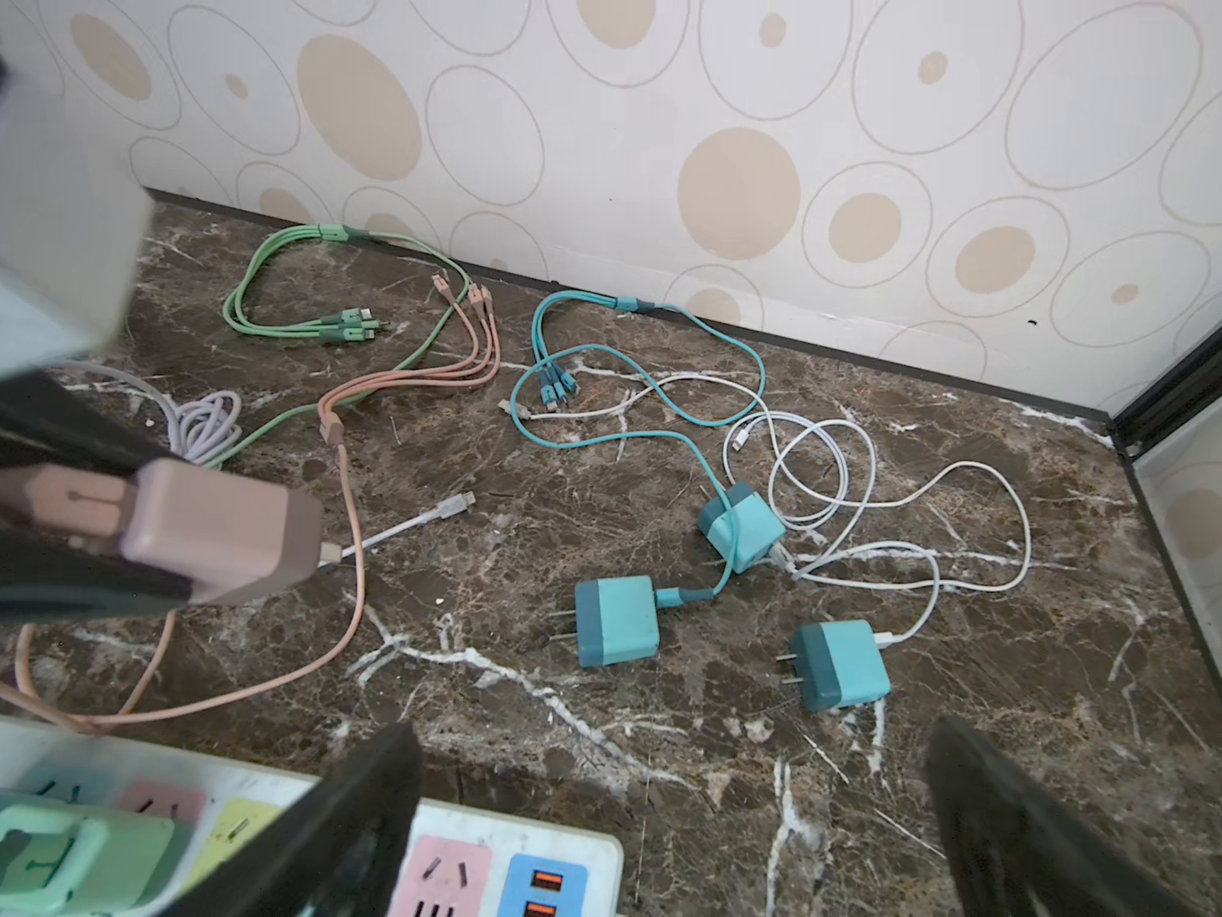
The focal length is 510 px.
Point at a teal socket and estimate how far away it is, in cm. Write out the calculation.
Position in the image: (839, 660)
Edge pixels: (797, 672), (879, 654)
Size in the image = sqrt((879 - 797)**2 + (672 - 654)**2) = 84 px
Real size ~ 4.9 cm
Depth = focal length * real size / size in the image = 510 * 4.9 / 84 = 29.8 cm
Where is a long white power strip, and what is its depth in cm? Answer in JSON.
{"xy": [224, 797], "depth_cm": 22.3}
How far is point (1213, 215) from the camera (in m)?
0.375
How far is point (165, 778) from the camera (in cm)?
22.4
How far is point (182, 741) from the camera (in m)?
0.256
